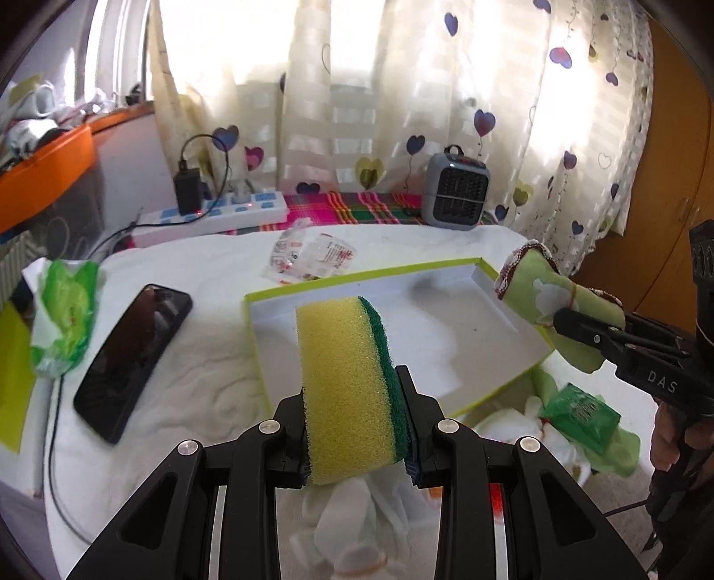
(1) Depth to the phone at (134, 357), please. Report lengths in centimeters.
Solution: Approximately 17.7 centimeters
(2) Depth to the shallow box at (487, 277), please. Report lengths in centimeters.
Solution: Approximately 31.4 centimeters
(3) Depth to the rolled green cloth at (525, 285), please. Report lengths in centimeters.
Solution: Approximately 16.5 centimeters
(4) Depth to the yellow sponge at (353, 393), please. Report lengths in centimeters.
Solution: Approximately 7.7 centimeters
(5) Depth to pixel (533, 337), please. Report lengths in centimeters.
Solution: Approximately 26.0 centimeters
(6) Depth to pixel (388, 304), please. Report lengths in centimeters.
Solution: Approximately 27.8 centimeters
